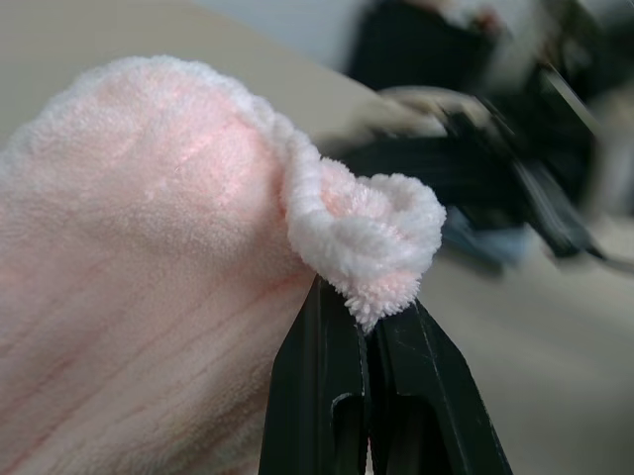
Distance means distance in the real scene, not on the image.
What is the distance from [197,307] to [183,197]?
0.089ft

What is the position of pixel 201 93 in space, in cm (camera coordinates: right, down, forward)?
(-3.0, -3.9, 10.2)

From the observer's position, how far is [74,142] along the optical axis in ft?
0.330

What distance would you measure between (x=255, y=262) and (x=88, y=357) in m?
0.051

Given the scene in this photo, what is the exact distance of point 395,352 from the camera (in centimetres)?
6.4

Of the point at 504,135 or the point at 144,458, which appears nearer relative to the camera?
the point at 144,458

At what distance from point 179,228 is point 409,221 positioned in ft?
0.180

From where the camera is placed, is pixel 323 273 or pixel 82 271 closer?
pixel 323 273

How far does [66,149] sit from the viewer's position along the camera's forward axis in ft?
0.331

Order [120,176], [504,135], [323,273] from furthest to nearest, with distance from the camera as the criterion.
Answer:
[504,135] > [120,176] > [323,273]

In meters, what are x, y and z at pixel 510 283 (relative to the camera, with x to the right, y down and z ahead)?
(0.155, 0.034, 0.309)

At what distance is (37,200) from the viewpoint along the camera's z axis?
3.98 inches

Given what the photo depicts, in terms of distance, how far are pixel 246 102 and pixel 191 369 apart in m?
0.069

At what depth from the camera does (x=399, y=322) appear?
68 millimetres

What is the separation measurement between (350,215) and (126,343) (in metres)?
0.065

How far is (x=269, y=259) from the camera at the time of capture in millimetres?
92

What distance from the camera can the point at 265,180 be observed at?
0.316ft

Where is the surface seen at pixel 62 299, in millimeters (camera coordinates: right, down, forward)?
(-67, 16, 104)

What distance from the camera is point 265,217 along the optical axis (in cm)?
9.4

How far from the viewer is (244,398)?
8.0cm

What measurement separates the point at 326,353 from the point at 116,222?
6.9cm

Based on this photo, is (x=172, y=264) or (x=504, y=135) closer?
(x=172, y=264)

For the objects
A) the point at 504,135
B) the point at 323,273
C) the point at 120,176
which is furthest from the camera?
the point at 504,135
